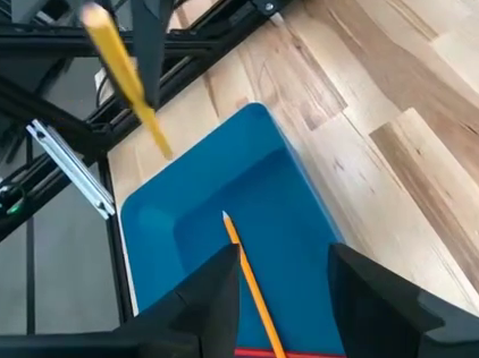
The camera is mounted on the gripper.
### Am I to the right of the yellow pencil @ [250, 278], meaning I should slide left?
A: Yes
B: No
A

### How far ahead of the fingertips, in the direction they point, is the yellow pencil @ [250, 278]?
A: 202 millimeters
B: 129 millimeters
A

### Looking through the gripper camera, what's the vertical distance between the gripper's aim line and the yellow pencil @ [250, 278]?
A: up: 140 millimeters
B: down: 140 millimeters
B

